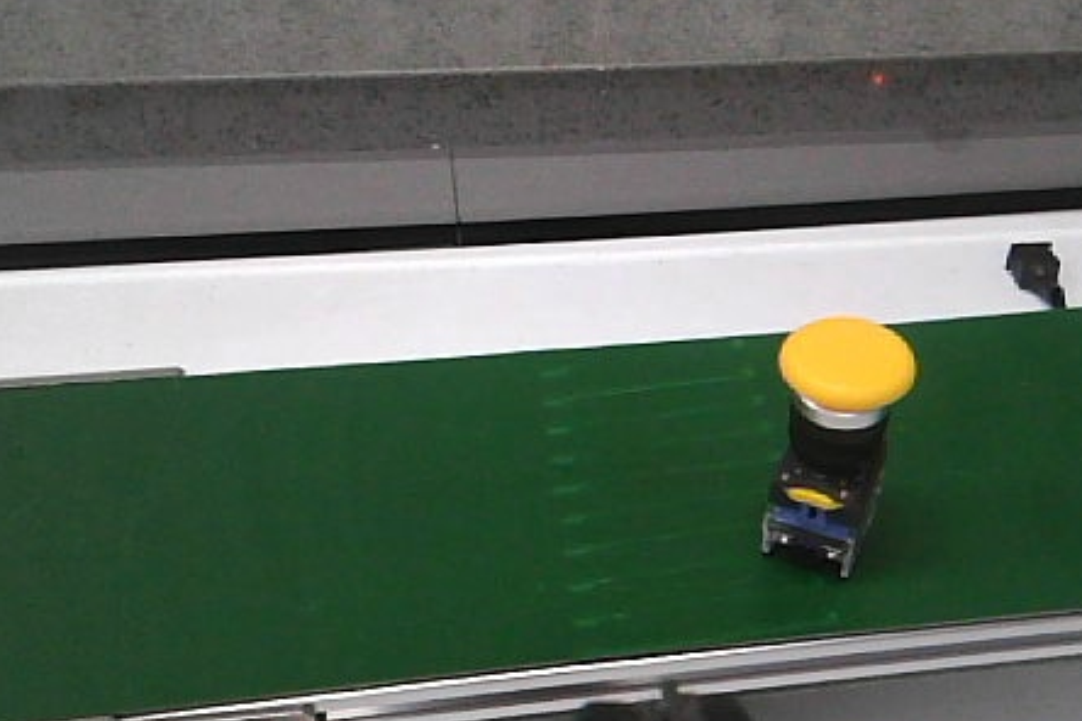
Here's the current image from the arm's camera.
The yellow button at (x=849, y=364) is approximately 0.037 m in width.
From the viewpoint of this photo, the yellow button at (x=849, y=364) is 0.335 m away.
